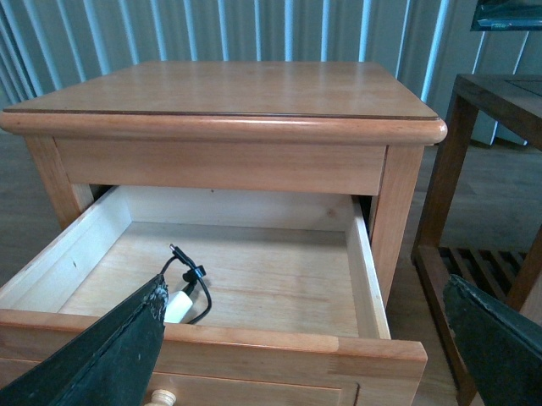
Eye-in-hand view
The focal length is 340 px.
In the wrist-mounted camera's picture, how far above or below the tool's aim does the charger located at column 179, row 307 appear?
[A] down: 21.1 cm
[B] up: 21.1 cm
A
How much approach distance remains between the fingertips and the charger located at column 179, row 307?
[A] 33.8 cm
[B] 18.9 cm
B
How far is the charger located at column 179, row 307 displaced sideways from the gripper fingers?
[A] right: 11.0 cm
[B] left: 11.0 cm
B
Would the gripper still be short of the drawer located at column 279, row 280 after advancing 30 cm in the direction it points?
[A] Yes
[B] No
B
